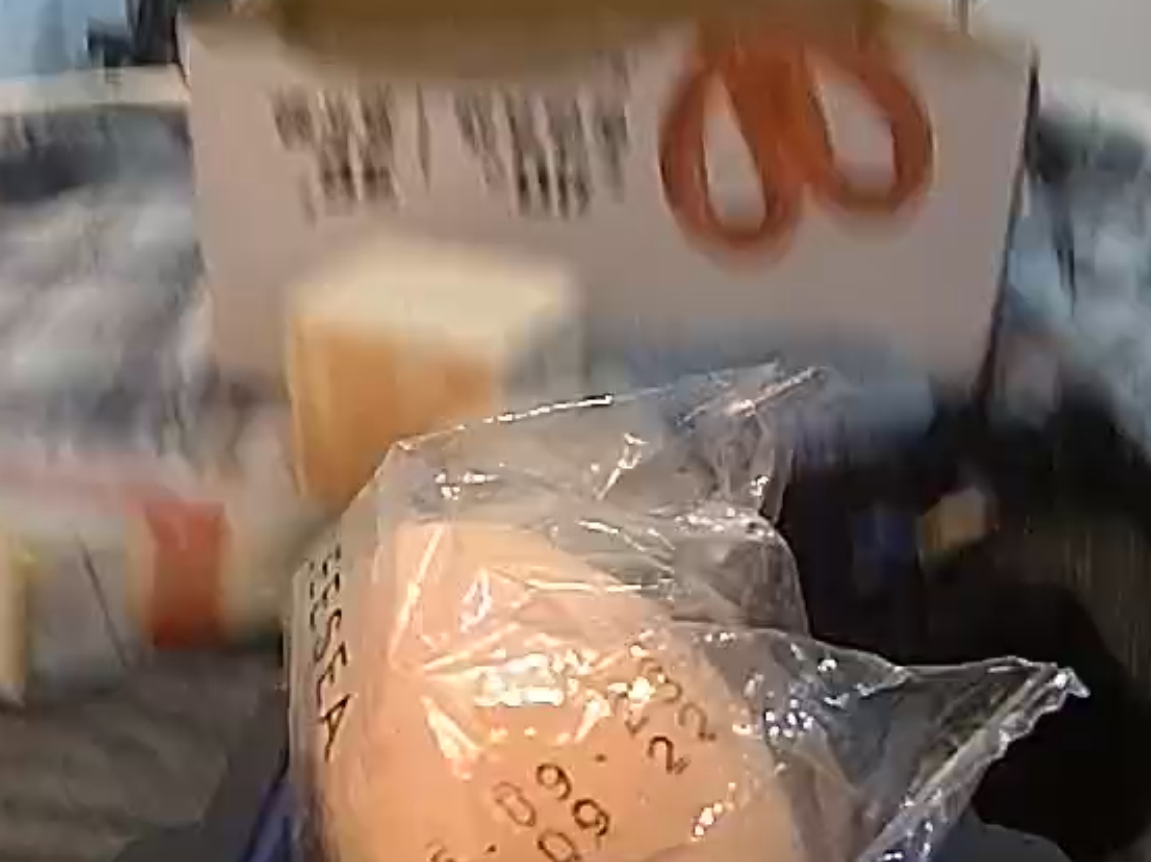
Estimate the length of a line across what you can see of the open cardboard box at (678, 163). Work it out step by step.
Actual span ≈ 20.7 cm
Edges: (192, 162), (1020, 165)
Span in the image = √((1020 − 192)² + (165 − 162)²) = 828 px
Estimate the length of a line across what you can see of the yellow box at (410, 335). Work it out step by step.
Actual span ≈ 6.2 cm
Edges: (290, 410), (534, 258)
Span in the image = √((534 − 290)² + (410 − 258)²) = 287 px
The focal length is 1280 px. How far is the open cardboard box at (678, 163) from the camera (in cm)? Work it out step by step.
Distance from the camera = focal length × actual span ÷ span in the image = 1280 × 20.7 ÷ 828 = 32.0 cm
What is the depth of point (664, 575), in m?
0.106
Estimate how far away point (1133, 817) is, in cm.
16.0
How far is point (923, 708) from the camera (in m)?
0.098
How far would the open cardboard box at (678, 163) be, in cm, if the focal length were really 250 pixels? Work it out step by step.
Distance from the camera = focal length × actual span ÷ span in the image = 250 × 20.7 ÷ 828 = 6.2 cm
